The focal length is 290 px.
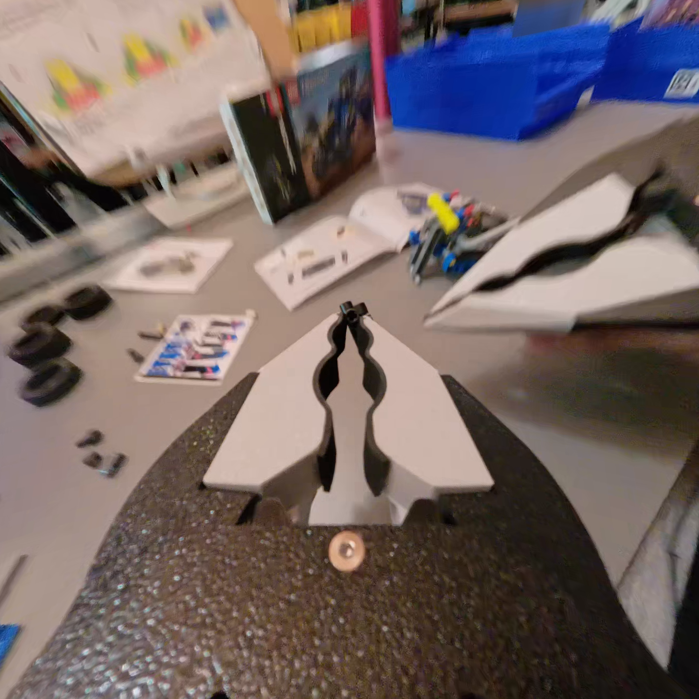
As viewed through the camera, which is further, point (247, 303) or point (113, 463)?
point (247, 303)

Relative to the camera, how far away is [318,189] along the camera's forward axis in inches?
16.78

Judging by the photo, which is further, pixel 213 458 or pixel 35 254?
pixel 35 254

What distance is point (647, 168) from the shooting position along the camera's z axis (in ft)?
0.407

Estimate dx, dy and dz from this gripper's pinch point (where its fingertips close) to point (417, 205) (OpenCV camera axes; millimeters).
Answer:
(81, -159, 201)

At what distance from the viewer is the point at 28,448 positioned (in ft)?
0.745

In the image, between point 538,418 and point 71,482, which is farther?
point 71,482

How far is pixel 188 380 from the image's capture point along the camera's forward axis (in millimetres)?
248

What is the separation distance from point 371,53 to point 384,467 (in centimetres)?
80.9

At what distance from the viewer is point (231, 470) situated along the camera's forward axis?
0.219ft

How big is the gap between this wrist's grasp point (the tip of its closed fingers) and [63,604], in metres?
0.217

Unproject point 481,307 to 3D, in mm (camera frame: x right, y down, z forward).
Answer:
(63, -20, 139)

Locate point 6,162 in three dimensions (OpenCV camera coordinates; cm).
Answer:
(-65.1, -35.4, 55.6)

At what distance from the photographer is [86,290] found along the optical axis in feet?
1.093

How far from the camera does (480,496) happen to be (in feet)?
0.206

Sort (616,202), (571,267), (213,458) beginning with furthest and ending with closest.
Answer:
(571,267)
(616,202)
(213,458)

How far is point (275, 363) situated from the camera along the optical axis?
10.1cm

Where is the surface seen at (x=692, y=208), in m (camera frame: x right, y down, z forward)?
(0.132, -0.054, 0.113)

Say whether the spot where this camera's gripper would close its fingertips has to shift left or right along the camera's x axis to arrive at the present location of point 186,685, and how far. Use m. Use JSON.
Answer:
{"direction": "left", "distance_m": 0.021}

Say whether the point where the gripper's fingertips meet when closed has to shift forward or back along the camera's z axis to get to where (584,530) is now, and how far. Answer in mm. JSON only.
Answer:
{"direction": "back", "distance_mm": 96}

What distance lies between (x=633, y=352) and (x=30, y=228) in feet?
5.923

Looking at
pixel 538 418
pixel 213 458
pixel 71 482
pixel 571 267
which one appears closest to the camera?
pixel 213 458

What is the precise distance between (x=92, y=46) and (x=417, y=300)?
46.2 cm

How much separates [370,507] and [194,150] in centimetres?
46.5

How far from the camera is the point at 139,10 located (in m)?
0.342

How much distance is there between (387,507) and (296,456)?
0.119 metres

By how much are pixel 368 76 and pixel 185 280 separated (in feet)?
1.305
